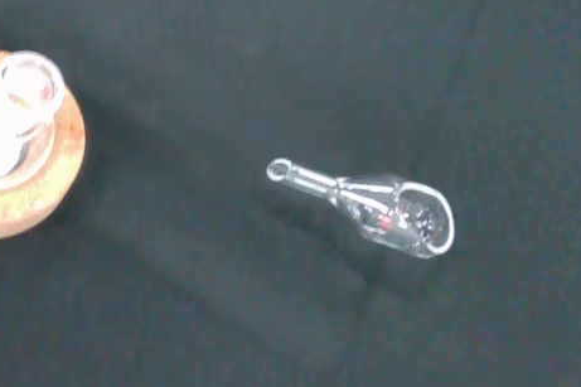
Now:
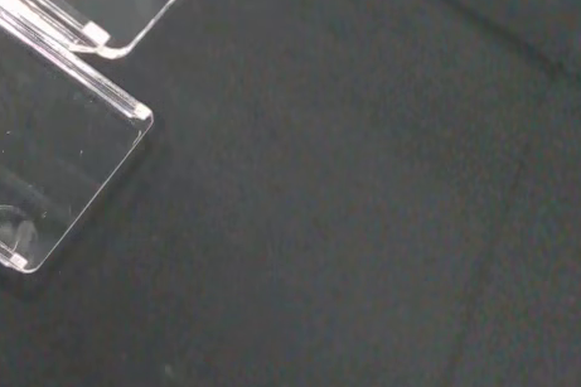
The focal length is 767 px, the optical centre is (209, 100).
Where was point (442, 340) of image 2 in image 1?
[446, 43]
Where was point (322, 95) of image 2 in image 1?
out of view
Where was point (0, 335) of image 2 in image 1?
[128, 10]
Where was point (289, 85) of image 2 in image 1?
out of view
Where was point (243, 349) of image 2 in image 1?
[302, 36]
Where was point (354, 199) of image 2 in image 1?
out of view
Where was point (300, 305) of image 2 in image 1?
[341, 11]
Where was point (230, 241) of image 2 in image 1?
out of view
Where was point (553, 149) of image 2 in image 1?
out of view
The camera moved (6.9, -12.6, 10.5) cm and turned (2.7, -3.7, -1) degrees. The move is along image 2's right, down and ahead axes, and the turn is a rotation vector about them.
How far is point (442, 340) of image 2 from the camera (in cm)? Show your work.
Same point in image 1: (446, 43)
Lens distortion: small
With the camera's turn undone = (446, 43) rotated by (-2.7, 3.7, 1) degrees = (502, 83)
Disparity in y = 83 - 340 = -257 px
Pixels from centre = 83 - 100 = -17 px
Depth = (focal length · move down - pixels from centre · move ahead) / disparity = (767 · (-12.6) - (-17) · 10.5) / (-257) = (-9664.2 - (-178.5)) / (-257) = -9485.7 / (-257) = 36.9 cm
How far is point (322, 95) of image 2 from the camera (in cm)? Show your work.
Same point in image 1: out of view, so can't triangulate
Estimated depth ≈ 41.1 cm
